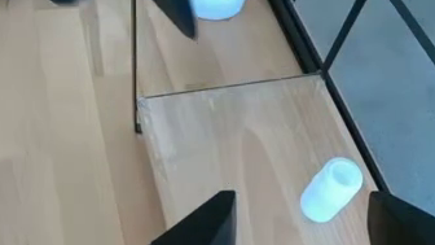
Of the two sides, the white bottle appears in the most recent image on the right.
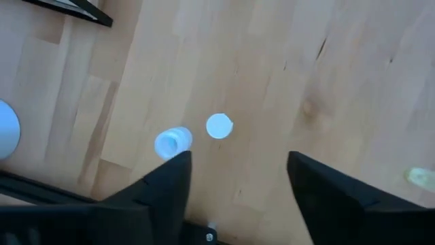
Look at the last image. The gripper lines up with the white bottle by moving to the left.
